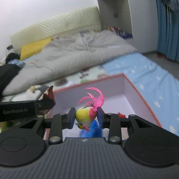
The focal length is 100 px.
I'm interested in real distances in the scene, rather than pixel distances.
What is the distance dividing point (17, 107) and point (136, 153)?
4.60 inches

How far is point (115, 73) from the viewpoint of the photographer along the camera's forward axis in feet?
2.071

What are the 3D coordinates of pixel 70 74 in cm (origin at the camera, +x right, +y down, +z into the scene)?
(-13.3, -10.7, 71.6)

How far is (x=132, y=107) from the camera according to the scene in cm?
40.3

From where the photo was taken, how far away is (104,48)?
0.898 m

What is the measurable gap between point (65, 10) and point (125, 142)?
2.118 m

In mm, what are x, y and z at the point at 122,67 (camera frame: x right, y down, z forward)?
(228, -146, 660)

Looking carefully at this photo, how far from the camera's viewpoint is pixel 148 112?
26.2cm

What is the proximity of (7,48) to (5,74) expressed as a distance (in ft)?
4.866

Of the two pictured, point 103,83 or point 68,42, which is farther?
point 68,42

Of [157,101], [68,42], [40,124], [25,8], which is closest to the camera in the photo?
[40,124]

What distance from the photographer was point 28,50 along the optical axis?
1.490 meters

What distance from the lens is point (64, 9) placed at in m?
1.439

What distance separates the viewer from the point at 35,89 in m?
0.466

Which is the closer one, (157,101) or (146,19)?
(157,101)

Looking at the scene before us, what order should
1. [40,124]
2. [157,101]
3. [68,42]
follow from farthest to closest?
1. [68,42]
2. [157,101]
3. [40,124]

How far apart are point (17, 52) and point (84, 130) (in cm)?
212.5

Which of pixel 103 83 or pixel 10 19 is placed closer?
pixel 103 83

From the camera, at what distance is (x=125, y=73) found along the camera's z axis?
61.0cm

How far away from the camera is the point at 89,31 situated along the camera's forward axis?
1625 millimetres

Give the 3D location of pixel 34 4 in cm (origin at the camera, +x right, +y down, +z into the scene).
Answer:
(-101.6, -159.7, 122.0)

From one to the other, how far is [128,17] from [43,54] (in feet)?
5.132

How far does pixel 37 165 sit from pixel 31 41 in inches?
83.47
